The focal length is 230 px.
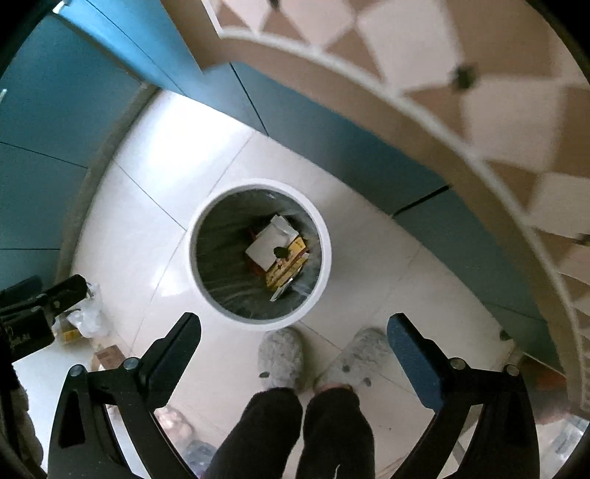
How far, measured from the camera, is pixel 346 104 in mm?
127

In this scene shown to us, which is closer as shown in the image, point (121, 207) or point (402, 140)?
point (402, 140)

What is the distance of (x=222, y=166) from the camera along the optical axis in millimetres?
599

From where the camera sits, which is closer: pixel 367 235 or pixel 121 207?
pixel 367 235

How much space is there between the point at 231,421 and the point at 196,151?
0.935 metres

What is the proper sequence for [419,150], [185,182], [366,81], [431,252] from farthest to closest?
[185,182]
[431,252]
[419,150]
[366,81]

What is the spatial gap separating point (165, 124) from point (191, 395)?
0.988m

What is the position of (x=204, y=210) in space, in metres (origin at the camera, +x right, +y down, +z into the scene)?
(-0.133, -0.057, 0.327)

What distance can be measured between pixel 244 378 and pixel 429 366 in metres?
0.674

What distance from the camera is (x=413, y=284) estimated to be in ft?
1.764

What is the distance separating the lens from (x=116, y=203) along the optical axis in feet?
2.177

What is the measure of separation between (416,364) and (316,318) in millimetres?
523

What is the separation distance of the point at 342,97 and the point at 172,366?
0.581ft

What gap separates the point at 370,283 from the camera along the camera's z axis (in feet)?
1.823

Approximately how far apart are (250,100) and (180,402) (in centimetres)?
97.9

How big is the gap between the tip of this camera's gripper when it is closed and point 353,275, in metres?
0.462

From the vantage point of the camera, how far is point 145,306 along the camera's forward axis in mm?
655

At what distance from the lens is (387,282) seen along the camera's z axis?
0.548 metres

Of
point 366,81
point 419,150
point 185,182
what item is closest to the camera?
point 366,81

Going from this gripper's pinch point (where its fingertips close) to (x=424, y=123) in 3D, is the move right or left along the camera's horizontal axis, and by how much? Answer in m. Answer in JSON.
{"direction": "right", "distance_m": 0.070}

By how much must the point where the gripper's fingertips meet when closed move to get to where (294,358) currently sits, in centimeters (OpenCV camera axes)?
(0.8, 24.9, 39.8)

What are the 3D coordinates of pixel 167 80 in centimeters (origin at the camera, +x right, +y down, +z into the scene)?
(-32.4, -44.2, 40.2)

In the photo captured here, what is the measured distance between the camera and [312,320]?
0.580m

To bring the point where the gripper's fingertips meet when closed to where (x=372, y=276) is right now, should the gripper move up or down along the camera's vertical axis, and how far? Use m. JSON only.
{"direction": "down", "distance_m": 0.040}

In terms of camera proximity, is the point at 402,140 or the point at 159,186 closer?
the point at 402,140

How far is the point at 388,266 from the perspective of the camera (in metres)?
0.546

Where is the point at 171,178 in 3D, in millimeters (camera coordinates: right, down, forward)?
(-382, -219, 626)
